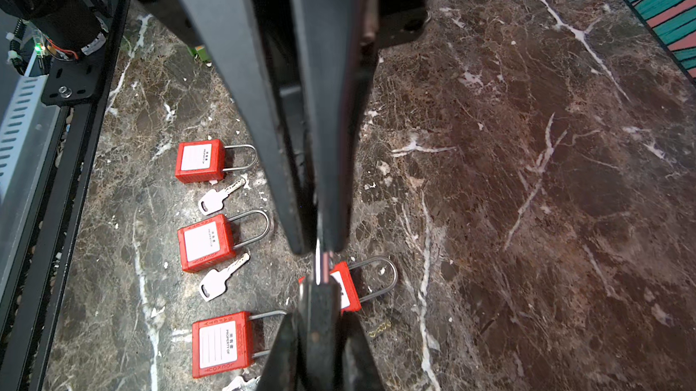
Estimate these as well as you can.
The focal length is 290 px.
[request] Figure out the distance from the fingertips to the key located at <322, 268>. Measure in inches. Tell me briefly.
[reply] The Euclidean distance from the gripper fingertips to the key located at <322, 268> is 1.1 inches.
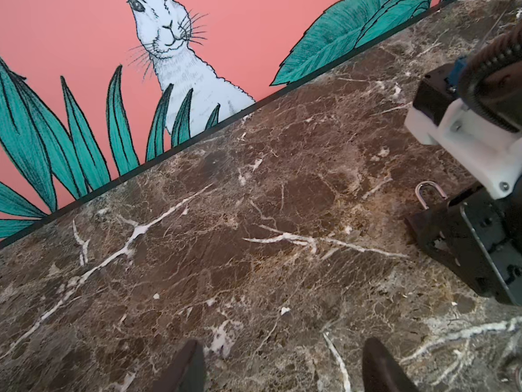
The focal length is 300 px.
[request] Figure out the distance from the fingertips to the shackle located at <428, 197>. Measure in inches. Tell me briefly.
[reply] The Euclidean distance from the gripper fingertips to the shackle located at <428, 197> is 11.2 inches.
